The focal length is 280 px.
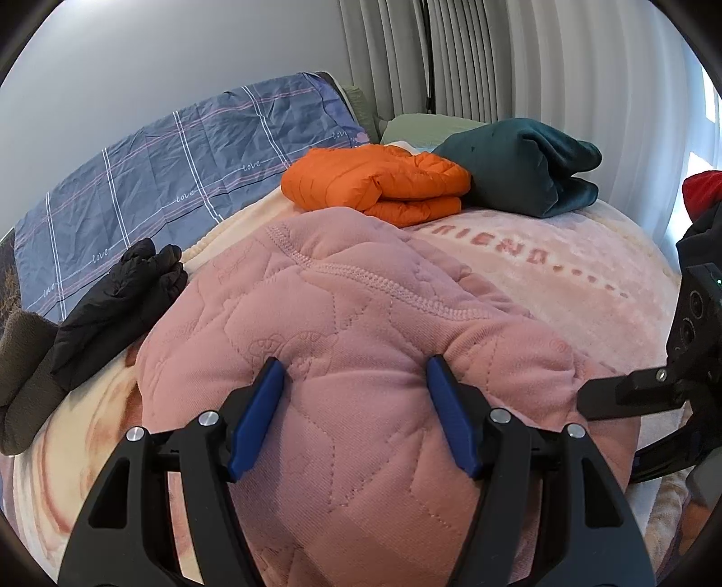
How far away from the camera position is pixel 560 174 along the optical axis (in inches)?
11.81

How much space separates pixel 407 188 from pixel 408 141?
0.75 meters

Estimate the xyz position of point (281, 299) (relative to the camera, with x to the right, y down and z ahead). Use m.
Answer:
(-0.038, 0.004, 0.136)

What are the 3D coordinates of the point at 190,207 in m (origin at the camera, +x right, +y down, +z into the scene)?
(-0.521, -0.266, 0.731)

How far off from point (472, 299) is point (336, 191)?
25.7cm

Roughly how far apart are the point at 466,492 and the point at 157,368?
166 mm

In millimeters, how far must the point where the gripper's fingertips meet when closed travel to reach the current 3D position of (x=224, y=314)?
77

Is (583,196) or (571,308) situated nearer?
(571,308)

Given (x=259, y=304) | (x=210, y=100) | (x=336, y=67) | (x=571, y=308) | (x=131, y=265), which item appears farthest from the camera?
(x=336, y=67)

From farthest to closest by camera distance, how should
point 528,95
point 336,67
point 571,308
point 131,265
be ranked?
1. point 336,67
2. point 528,95
3. point 131,265
4. point 571,308

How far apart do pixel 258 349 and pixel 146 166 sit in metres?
0.99

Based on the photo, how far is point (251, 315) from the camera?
0.433 feet

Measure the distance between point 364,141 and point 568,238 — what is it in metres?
0.92

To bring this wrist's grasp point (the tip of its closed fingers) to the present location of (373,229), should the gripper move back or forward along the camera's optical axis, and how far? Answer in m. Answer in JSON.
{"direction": "forward", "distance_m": 0.045}

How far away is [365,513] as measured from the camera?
7.0 cm

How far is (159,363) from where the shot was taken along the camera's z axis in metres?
0.13

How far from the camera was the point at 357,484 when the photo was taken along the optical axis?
77 mm

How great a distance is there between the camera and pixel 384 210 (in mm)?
354

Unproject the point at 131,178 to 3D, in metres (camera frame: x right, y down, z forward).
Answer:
(-0.768, -0.387, 0.654)

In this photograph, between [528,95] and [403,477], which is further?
[528,95]

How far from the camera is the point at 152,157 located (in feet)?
2.25

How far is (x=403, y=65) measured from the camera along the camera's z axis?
0.94 meters

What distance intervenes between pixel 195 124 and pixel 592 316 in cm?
116.3

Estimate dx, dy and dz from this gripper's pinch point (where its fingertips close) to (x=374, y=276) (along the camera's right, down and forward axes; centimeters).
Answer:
(0.9, -4.3, 0.7)

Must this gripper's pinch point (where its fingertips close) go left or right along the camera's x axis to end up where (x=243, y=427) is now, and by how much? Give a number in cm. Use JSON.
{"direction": "left", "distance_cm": 3.4}

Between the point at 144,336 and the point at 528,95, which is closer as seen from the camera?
the point at 144,336

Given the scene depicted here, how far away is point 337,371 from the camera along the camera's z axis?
11.0cm
